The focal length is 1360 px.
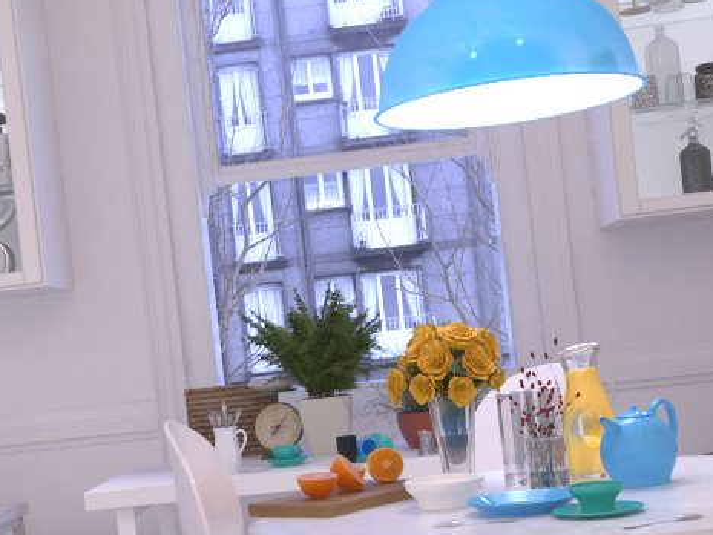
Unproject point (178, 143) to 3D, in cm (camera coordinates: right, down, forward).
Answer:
(-62, -43, 474)

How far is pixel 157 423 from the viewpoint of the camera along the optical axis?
4626mm

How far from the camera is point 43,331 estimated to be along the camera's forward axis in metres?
4.67

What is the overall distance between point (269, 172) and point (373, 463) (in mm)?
2192

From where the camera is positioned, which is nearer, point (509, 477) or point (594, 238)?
point (509, 477)

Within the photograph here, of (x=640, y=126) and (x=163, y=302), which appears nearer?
(x=640, y=126)

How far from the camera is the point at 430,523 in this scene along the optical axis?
7.51 feet

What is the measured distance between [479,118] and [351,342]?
1088 millimetres

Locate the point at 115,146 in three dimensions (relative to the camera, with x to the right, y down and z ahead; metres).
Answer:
(-0.83, -0.42, 4.71)

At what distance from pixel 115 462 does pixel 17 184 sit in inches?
40.6

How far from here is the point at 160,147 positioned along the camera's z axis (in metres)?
4.71

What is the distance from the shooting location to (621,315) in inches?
183

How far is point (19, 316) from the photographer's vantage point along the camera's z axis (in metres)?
4.68

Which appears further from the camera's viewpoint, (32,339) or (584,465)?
(32,339)

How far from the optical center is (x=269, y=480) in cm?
362

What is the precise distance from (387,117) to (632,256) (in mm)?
1860

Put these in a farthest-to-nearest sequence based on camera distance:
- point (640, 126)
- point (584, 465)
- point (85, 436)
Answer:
point (85, 436) → point (640, 126) → point (584, 465)

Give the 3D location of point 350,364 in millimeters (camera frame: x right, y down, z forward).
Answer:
(-19, 291, 4088)

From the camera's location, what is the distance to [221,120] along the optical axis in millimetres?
4851

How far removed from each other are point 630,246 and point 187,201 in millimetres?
1511

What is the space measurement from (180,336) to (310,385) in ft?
2.40

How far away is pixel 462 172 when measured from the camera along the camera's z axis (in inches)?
316

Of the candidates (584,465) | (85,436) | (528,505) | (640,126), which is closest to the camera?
(528,505)
